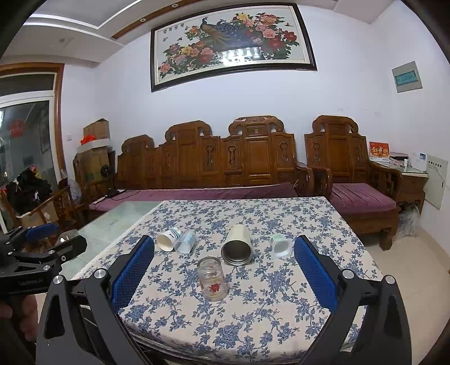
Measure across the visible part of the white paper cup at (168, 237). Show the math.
True span ≈ 6.3 cm
Endpoints: (165, 231), (173, 248)
Span in pixels = √((173 − 165)² + (248 − 231)²) = 19 px
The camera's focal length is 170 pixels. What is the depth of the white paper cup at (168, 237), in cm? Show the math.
Depth = focal length × true span / span in pixels = 170 × 6.3 / 19 = 56.4 cm
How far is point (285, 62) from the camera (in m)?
1.289
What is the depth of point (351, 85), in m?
1.179
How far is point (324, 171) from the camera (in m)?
0.954
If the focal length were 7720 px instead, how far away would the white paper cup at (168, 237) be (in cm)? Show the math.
Depth = focal length × true span / span in pixels = 7720 × 6.3 / 19 = 2559.8 cm
